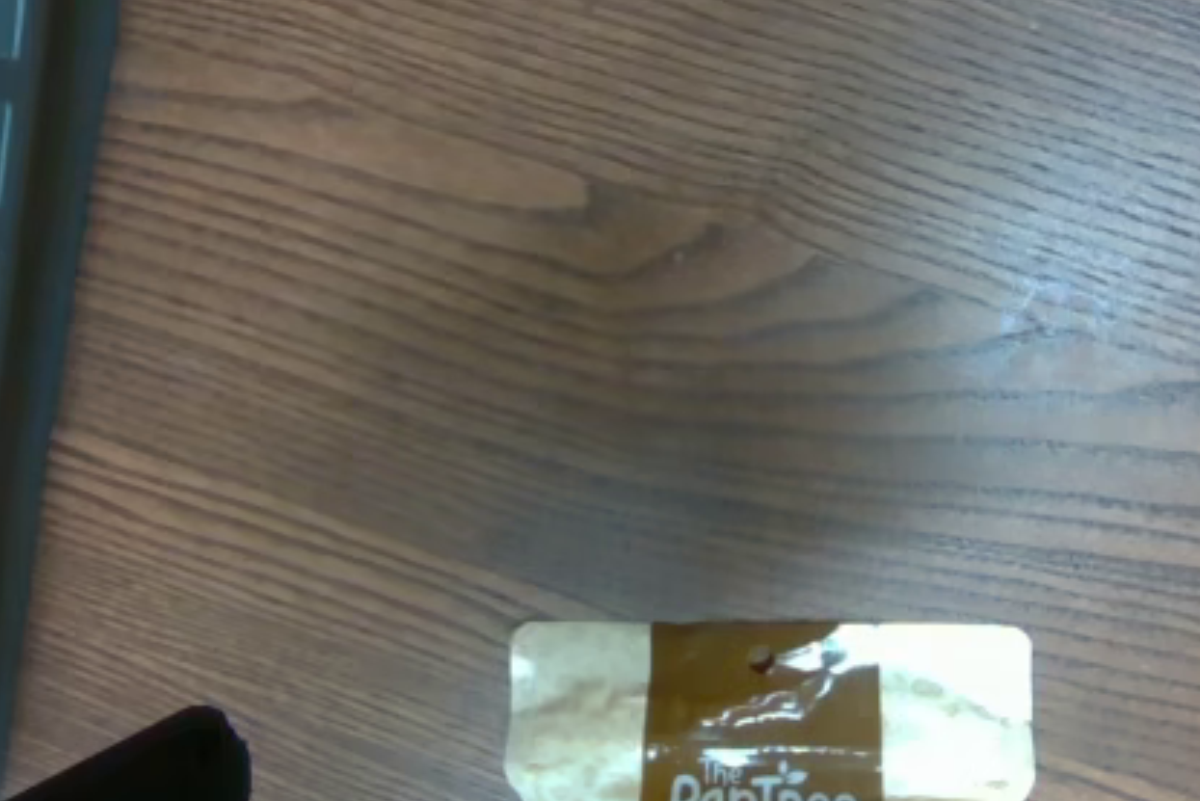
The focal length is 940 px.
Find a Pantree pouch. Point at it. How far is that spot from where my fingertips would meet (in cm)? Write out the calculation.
Where the fingertips would meet: at (717, 763), depth ≈ 9.5 cm
Pantree pouch: at (770, 770), depth ≈ 27.1 cm
Forward = object depth - fingertip depth = 27.1 - 9.5 = 17.6 cm
Right of the fingertips ≈ 1.4 cm
Down from the fingertips ≈ 6.4 cm
Straight-line distance = √(forward² + right² + down²) = √(17.6² + 1.4² + 6.4²) = 18.8 cm
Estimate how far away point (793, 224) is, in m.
0.27
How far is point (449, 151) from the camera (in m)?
0.27
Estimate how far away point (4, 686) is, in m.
0.31
